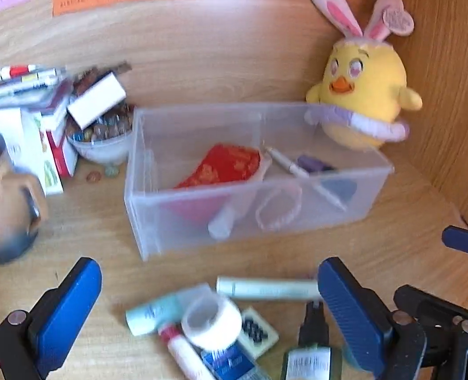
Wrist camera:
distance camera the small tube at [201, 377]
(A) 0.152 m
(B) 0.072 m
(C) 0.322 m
A

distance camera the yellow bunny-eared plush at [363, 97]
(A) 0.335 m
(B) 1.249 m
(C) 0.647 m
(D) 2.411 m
A

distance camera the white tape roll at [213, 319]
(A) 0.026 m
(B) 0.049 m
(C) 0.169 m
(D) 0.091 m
C

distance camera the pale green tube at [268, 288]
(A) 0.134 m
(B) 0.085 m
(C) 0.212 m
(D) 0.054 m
C

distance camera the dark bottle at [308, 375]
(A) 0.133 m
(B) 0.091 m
A

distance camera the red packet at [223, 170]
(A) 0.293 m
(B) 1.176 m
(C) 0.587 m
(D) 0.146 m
A

